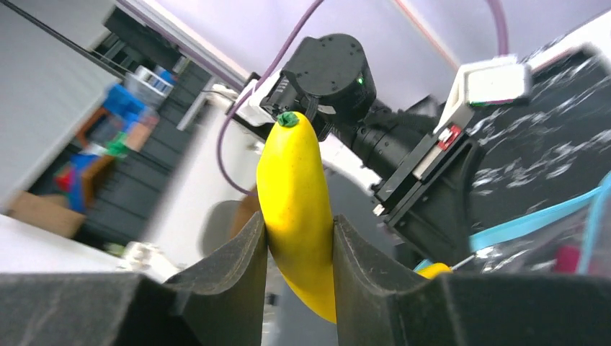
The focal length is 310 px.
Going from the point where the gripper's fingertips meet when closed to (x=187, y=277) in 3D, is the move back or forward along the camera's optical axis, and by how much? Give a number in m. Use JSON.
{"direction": "back", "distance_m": 0.078}

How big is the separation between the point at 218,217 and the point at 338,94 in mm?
1379

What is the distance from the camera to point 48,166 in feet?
6.016

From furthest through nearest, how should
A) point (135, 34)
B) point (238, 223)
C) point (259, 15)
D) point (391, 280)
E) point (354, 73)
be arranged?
1. point (238, 223)
2. point (135, 34)
3. point (259, 15)
4. point (354, 73)
5. point (391, 280)

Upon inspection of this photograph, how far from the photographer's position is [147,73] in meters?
2.224

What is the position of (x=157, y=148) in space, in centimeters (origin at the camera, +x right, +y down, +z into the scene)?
(-101.5, -18.7, 212.5)

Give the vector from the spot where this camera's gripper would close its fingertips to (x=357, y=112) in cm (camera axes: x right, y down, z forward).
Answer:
(4.5, -7.2, 11.3)

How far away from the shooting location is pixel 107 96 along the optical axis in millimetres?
2087

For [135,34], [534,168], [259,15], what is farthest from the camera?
[135,34]

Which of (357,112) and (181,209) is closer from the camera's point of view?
(357,112)

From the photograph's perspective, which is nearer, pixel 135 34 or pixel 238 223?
pixel 135 34

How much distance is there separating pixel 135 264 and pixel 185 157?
122.5 centimetres

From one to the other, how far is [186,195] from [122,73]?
973 millimetres

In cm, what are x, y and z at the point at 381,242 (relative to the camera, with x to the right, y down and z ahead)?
(15.8, 13.9, 65.4)

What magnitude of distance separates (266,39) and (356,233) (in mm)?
619

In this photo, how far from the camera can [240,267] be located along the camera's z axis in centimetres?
8.1

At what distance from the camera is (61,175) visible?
1.853 meters

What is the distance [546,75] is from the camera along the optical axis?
55.5cm

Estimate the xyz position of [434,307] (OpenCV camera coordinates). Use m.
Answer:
(0.014, 0.014, 0.034)

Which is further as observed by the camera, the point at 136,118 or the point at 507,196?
the point at 136,118

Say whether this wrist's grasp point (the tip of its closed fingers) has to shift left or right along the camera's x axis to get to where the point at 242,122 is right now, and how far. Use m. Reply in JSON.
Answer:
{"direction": "left", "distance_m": 0.108}

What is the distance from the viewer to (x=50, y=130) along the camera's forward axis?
1892 mm

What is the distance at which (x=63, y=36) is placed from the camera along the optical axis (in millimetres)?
2027

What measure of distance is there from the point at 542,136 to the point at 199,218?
192.7cm

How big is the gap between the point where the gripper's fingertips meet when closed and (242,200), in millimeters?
1409

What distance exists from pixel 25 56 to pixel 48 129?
481mm

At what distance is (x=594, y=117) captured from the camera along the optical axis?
45.8 centimetres
